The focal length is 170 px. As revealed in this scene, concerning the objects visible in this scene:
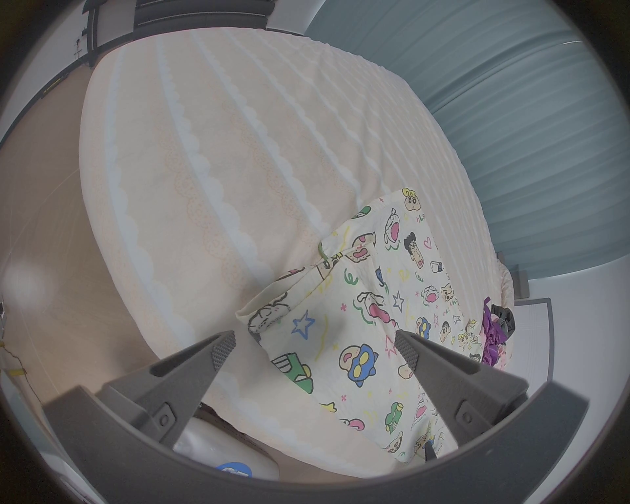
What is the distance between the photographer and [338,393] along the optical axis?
14.0 cm

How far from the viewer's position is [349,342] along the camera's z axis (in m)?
0.156

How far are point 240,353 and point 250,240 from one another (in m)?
0.091

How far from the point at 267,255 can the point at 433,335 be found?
0.308 meters

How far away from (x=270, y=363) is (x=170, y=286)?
0.321ft

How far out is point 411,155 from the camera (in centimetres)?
34.4

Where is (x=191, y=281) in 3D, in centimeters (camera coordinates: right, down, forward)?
(-9.1, 2.2, 11.0)

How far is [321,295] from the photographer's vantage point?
0.151 m

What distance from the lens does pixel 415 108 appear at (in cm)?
55.7

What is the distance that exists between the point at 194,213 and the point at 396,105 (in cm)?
66.0

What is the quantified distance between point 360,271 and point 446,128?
153.2 cm

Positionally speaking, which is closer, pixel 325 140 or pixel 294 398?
pixel 294 398

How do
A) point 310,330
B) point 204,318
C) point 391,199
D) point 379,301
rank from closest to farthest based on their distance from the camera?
point 204,318 < point 310,330 < point 379,301 < point 391,199

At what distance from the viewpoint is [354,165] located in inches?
8.76

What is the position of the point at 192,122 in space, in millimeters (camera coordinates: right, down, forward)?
(-126, -135, 125)

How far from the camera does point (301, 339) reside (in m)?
0.134

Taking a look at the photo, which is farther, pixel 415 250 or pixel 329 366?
pixel 415 250

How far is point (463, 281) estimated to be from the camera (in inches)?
14.39

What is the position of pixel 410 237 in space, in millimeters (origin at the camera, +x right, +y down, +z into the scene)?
(156, -24, 254)

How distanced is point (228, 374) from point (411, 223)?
1.020 feet

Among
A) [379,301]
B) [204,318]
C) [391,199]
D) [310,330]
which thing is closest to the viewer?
[204,318]

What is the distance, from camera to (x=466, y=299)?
0.365 metres

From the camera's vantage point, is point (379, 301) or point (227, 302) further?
point (379, 301)
